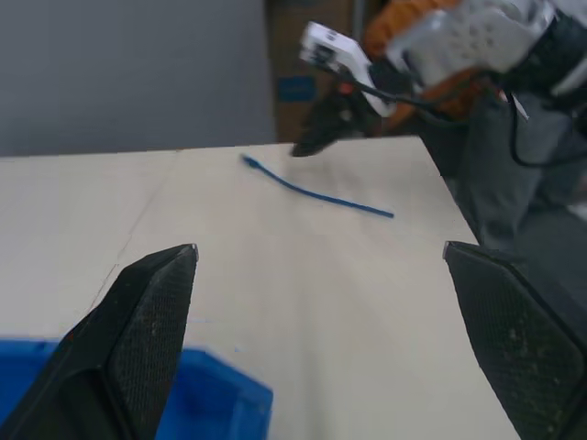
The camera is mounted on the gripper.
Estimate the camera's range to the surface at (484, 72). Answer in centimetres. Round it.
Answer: Roughly 33 centimetres from the viewpoint.
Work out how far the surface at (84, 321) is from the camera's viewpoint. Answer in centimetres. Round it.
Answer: About 6 centimetres from the camera.
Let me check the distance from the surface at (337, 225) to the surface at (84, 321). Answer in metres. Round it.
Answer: Looks like 0.35 metres.
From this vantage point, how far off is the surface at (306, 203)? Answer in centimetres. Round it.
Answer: Estimated at 43 centimetres.
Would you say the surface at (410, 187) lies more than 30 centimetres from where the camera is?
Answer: yes
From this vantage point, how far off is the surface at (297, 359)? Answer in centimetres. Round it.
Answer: Roughly 28 centimetres from the viewpoint.
